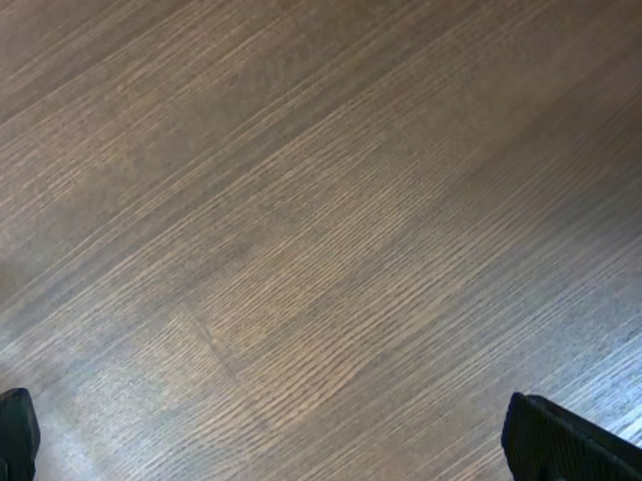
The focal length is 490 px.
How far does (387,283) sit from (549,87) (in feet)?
0.54

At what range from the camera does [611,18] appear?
0.33 m

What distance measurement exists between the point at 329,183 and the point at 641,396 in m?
0.22

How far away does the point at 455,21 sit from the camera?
1.064ft

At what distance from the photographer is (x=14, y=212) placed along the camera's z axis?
30.5 cm

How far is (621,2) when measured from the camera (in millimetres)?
327

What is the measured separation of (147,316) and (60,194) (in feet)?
0.33

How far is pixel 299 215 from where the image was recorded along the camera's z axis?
0.31 meters

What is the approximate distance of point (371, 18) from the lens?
12.74 inches

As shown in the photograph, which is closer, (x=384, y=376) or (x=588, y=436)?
(x=588, y=436)

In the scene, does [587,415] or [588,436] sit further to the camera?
[587,415]

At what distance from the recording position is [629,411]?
30.0 cm

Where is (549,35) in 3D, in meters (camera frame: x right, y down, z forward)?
(0.147, -0.133, 0.324)

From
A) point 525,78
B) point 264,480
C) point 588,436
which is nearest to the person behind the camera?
point 588,436

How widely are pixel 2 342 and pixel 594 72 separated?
1.368ft

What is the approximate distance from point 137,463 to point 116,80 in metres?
0.25

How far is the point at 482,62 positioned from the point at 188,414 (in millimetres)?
291

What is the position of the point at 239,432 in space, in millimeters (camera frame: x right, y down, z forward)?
(-50, 117, 294)

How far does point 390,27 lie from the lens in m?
0.32

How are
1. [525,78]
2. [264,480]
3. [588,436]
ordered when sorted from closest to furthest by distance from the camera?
[588,436] < [264,480] < [525,78]

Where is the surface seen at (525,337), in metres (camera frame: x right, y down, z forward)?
(0.122, 0.059, 0.303)

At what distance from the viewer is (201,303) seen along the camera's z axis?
0.30 meters
